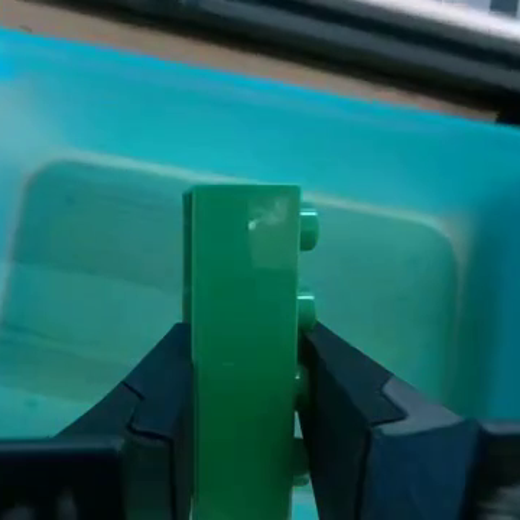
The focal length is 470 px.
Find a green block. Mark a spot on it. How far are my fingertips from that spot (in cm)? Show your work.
Where the fingertips would meet: pixel (242, 341), depth ≈ 10.9 cm
Green block: pixel (243, 273), depth ≈ 8.4 cm
Ahead = object depth - fingertip depth = 8.4 - 10.9 = -2.5 cm
Right of the fingertips ≈ -0.2 cm
Down from the fingertips ≈ -1.6 cm
Distance = sqrt(ahead^2 + right^2 + down^2) = sqrt((-2.5)^2 + (-0.2)^2 + (-1.6)^2) = 3.0 cm
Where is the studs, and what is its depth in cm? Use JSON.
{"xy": [308, 227], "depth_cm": 8.9}
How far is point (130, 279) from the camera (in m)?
0.172
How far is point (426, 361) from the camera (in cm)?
17.8
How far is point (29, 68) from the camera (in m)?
0.122
